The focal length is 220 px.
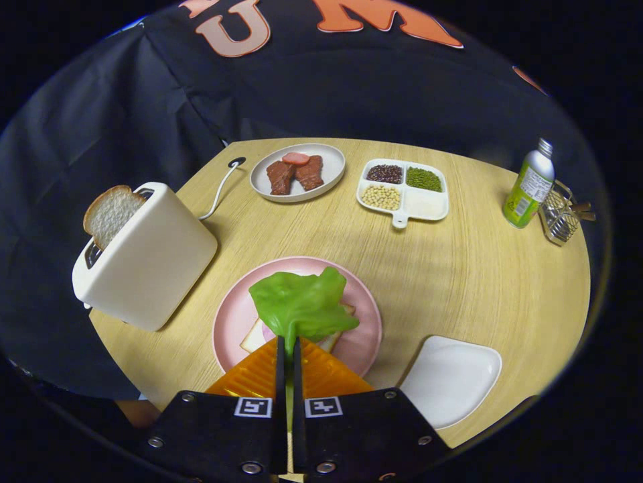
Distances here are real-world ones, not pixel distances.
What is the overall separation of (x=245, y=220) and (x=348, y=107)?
49.4cm

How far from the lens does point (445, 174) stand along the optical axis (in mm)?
382

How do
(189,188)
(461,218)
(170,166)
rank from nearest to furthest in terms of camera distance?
1. (461,218)
2. (189,188)
3. (170,166)

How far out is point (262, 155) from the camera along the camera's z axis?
1.849ft

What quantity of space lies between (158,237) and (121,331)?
12.75 inches

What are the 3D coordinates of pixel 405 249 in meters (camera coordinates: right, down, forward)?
(0.122, 0.013, 0.303)

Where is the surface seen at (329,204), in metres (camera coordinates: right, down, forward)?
(0.015, -0.076, 0.388)

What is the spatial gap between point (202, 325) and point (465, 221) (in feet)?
1.515

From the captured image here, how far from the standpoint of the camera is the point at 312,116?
0.637 metres

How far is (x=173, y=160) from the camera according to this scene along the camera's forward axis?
2.604 ft

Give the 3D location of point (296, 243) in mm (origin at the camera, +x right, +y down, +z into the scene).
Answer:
(-40, 3, 351)

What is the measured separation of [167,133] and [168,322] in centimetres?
94.8

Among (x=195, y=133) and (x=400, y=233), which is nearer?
(x=400, y=233)

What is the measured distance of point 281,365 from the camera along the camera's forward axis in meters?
0.096

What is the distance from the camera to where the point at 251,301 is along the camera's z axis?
27.6 centimetres

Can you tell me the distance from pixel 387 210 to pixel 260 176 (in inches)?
11.85

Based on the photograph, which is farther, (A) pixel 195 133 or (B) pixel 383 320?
(A) pixel 195 133

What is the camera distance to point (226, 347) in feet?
0.756

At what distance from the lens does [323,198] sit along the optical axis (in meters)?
0.399

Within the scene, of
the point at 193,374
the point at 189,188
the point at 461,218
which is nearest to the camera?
the point at 193,374

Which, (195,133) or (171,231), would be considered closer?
(171,231)

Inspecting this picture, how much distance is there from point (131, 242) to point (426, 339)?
1.273ft

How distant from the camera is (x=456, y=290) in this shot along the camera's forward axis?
0.820ft
